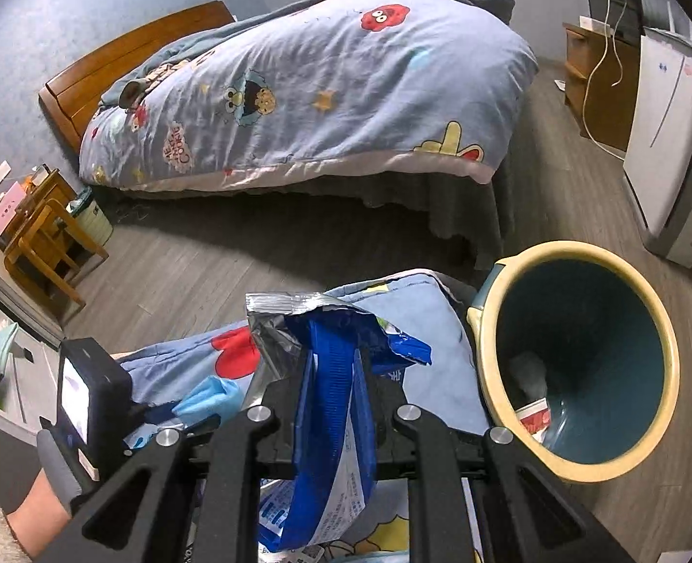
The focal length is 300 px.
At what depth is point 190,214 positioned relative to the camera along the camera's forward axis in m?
1.013

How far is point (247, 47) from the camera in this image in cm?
45.6

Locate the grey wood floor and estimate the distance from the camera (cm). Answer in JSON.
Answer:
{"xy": [192, 268], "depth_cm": 81.4}

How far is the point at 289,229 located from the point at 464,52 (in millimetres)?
645

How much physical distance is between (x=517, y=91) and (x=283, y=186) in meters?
0.512

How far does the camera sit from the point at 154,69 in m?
0.885

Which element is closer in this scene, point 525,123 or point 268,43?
point 268,43

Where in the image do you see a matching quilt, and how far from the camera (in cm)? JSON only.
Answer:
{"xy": [314, 91], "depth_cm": 41.2}

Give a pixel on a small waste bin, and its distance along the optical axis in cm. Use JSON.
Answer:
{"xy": [94, 217], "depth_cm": 105.4}

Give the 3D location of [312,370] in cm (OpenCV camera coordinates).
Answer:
(-1.2, 3.1, 10.2)

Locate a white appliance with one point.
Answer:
(665, 138)

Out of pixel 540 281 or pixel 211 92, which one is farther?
pixel 211 92

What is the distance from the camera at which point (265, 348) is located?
12.3 centimetres

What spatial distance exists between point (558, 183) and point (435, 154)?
2.377 feet

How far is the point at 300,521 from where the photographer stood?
0.088 metres

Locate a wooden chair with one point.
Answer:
[47,244]

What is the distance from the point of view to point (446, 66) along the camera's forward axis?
253mm

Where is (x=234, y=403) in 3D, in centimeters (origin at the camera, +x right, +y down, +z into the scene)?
(-10.1, 11.2, 24.3)

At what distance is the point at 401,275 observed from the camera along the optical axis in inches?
13.34

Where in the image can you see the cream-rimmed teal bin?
(574, 471)

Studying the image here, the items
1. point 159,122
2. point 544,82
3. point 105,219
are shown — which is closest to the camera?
point 159,122

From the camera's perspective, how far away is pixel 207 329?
0.659 metres

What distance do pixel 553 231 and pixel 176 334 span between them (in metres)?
1.003
